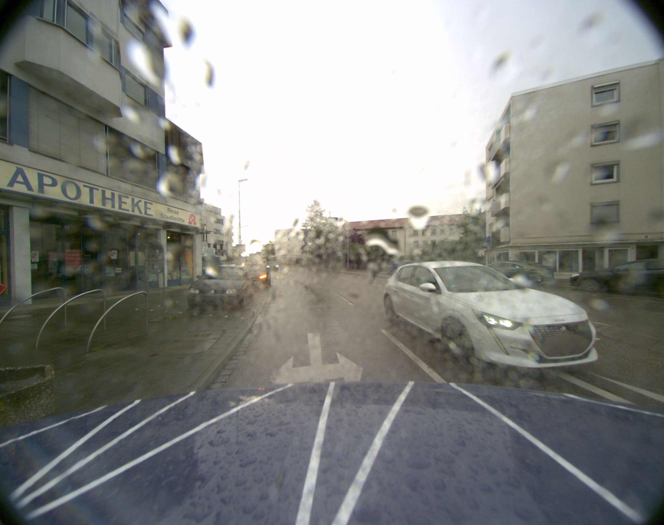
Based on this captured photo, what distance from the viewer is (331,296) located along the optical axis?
1073cm

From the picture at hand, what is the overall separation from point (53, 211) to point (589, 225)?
28868 millimetres

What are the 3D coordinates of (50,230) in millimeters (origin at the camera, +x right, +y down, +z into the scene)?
(-13122, -1623, 10820)

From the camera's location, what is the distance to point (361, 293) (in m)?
11.4

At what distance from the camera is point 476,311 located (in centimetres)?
332

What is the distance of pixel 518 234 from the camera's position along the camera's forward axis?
1829 cm

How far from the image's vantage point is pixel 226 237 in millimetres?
64786

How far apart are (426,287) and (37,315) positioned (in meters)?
10.4

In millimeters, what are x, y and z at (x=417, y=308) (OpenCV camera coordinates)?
(1582, 804, 4388)

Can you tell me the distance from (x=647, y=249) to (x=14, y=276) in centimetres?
3515

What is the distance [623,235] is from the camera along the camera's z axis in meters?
16.0

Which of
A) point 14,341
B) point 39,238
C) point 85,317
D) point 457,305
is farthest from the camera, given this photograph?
point 39,238

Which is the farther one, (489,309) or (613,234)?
(613,234)

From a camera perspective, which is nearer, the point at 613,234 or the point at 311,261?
the point at 613,234

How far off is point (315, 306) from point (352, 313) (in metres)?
1.90

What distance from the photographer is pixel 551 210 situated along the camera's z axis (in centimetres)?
1745

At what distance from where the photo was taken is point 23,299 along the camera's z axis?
724cm

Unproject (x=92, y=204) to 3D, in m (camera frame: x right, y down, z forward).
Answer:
(-9.17, -2.29, 8.87)

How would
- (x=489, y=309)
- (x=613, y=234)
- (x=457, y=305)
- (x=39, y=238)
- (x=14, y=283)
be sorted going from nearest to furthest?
(x=489, y=309) → (x=457, y=305) → (x=14, y=283) → (x=39, y=238) → (x=613, y=234)

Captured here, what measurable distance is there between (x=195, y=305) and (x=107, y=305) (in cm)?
422

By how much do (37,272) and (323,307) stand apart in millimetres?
10628

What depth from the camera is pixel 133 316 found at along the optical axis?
6.83 meters
